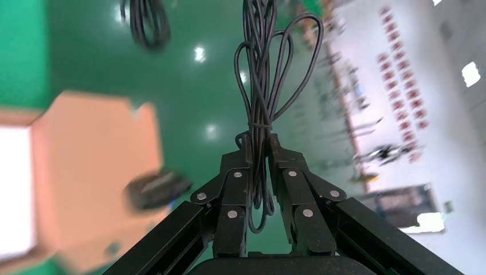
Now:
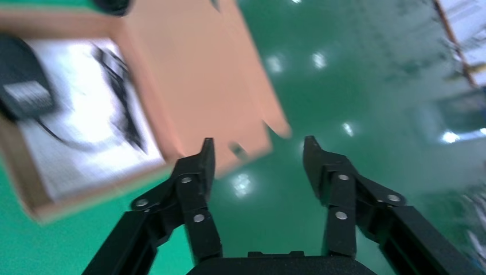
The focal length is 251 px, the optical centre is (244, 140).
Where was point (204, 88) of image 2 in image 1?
[101, 187]
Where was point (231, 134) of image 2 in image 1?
[116, 232]
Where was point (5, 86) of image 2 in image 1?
out of view
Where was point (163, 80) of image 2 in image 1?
[61, 177]
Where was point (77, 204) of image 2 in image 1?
out of view
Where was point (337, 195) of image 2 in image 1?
on the gripper
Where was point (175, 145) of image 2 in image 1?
[51, 240]
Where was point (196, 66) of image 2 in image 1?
[100, 166]
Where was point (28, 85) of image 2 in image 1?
out of view
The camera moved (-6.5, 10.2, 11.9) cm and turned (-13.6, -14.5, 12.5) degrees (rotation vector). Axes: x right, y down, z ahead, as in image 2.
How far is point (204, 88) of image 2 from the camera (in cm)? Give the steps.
In image 1: (101, 187)
Lens distortion: small
Corrected for the turn = (101, 187) rotated by (13.6, 14.5, -12.5) degrees = (184, 145)
Shift in y = 145 - 88 = 57 px
Pixels from centre = 145 - 140 = 5 px
Depth = (focal length × move down - pixels from centre × move ahead) / shift = (251 × 10.2 - 5 × 11.9) / 57 = (2560.2 - 59.5) / 57 = 2500.7 / 57 = 43.9 cm
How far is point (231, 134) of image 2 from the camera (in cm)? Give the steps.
In image 1: (116, 232)
Lens distortion: small
Corrected for the turn = (116, 232) rotated by (13.6, 14.5, -12.5) degrees = (206, 180)
Shift in y = 180 - 134 = 46 px
Pixels from centre = 180 - 140 = 40 px
Depth = (focal length × move down - pixels from centre × move ahead) / shift = (251 × 10.2 - 40 × 11.9) / 46 = (2560.2 - 476) / 46 = 2084.2 / 46 = 45.3 cm
